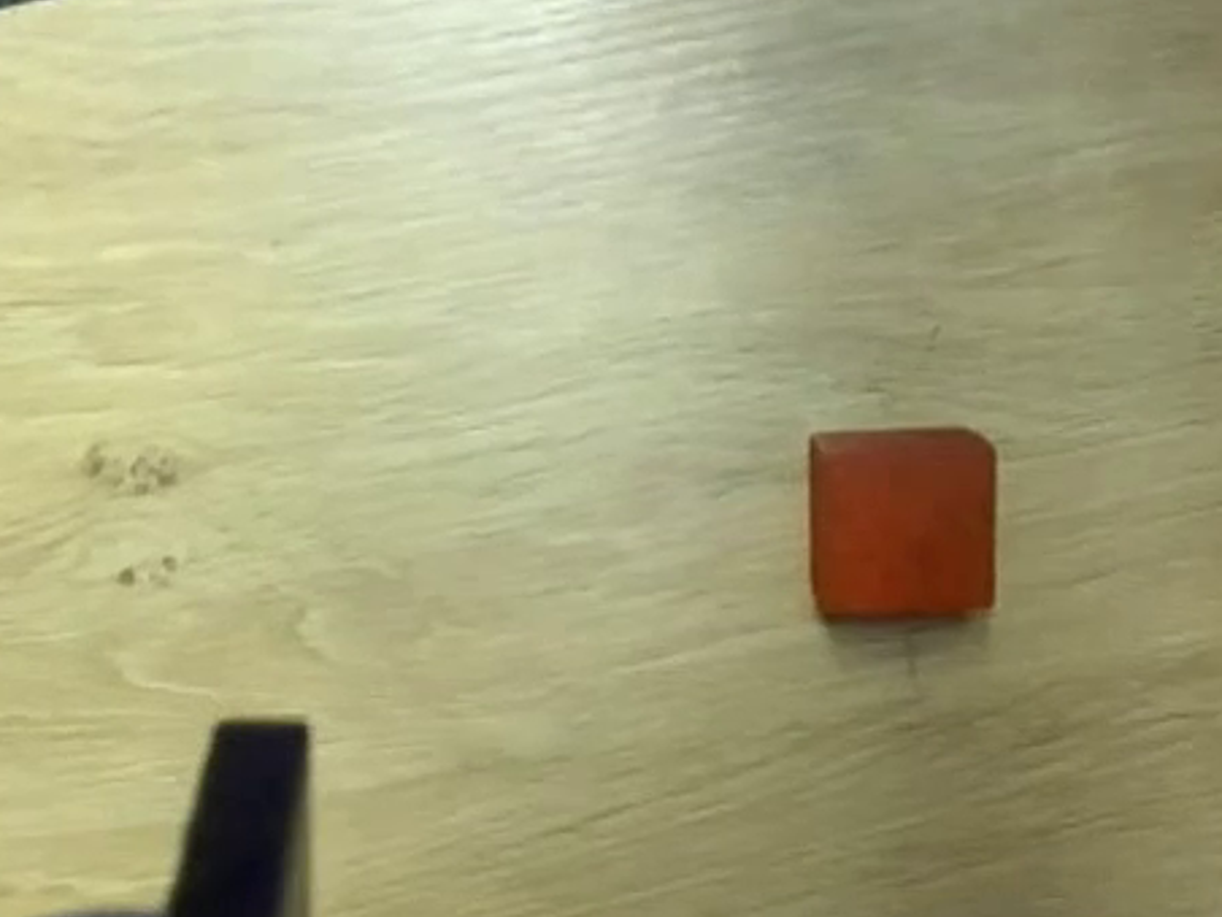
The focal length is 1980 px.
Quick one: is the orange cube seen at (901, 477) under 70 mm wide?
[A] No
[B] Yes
[B]
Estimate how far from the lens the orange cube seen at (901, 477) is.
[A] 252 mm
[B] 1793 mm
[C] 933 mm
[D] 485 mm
[D]
